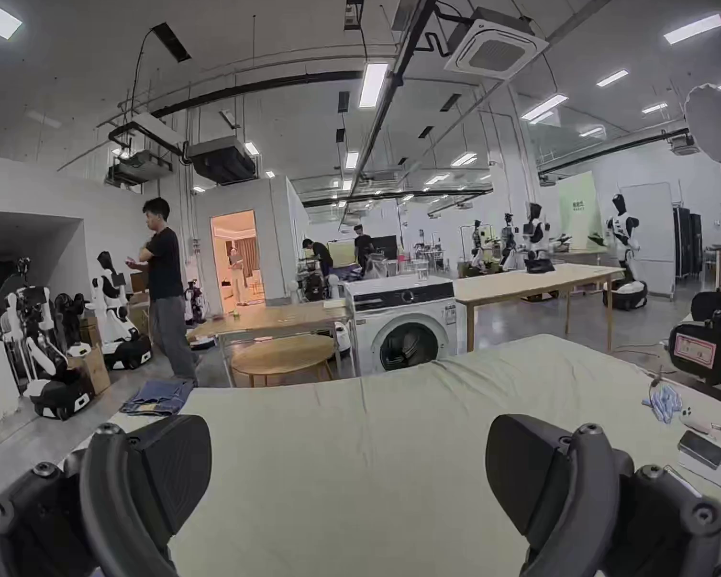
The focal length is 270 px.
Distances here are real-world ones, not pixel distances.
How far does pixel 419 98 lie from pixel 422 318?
729.9cm

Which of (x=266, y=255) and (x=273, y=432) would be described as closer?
(x=273, y=432)

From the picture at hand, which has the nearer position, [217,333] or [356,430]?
[356,430]

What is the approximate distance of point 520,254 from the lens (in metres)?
4.687

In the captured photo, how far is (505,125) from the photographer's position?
17.942 ft

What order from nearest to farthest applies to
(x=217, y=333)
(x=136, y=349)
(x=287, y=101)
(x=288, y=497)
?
1. (x=288, y=497)
2. (x=217, y=333)
3. (x=136, y=349)
4. (x=287, y=101)

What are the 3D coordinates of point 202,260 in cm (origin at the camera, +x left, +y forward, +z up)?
(378.7, 579.0, 68.6)

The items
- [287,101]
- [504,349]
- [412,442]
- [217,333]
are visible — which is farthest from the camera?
[287,101]

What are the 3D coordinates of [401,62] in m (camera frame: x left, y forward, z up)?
(-0.625, 2.935, 3.157)

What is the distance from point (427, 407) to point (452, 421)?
0.349ft

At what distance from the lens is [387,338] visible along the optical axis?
1482 mm

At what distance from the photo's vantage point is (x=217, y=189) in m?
5.693

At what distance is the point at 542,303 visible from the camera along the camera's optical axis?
12.132ft

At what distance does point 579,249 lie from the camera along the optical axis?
12.303 ft

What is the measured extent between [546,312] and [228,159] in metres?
6.029

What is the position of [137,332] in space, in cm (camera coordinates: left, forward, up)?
(290.1, 273.2, -58.1)

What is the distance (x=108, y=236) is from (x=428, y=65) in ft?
24.328

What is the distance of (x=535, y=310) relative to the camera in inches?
135.67

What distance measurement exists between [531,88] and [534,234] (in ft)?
15.782

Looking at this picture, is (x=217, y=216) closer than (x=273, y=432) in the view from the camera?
No

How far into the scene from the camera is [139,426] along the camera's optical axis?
2.133ft

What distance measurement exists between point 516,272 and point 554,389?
5.521ft

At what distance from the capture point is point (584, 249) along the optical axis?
3.703m
